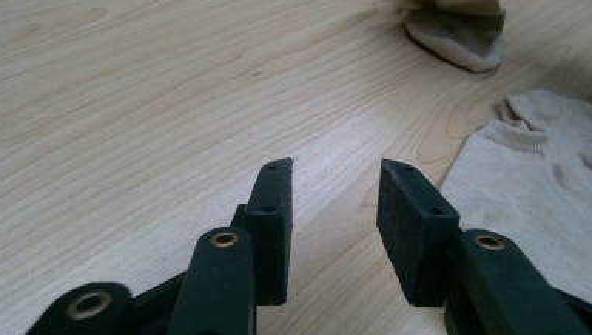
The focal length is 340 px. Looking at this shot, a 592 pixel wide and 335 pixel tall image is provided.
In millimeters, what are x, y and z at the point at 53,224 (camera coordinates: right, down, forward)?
(-104, 24, 144)

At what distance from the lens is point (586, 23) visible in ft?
0.974

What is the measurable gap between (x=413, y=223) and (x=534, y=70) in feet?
0.798

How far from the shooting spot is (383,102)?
0.689 ft

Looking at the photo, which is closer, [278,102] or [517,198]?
[517,198]

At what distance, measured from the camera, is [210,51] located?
221 millimetres

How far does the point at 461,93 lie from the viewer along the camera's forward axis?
223mm

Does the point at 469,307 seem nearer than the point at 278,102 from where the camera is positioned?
Yes

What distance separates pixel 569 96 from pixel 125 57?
303mm

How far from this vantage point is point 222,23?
24.0cm

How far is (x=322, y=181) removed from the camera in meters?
0.171

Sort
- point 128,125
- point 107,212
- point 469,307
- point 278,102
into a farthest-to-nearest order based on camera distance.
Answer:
1. point 278,102
2. point 128,125
3. point 107,212
4. point 469,307

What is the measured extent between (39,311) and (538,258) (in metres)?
0.210

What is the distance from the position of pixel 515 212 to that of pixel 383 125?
0.082 metres

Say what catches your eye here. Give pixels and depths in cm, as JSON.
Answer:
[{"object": "flat sock", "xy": [548, 184], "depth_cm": 17.5}]

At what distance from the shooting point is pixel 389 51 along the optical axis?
24.1 centimetres

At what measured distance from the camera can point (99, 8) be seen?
0.236 meters

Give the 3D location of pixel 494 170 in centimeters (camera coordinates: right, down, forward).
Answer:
(10.8, 0.2, 17.9)
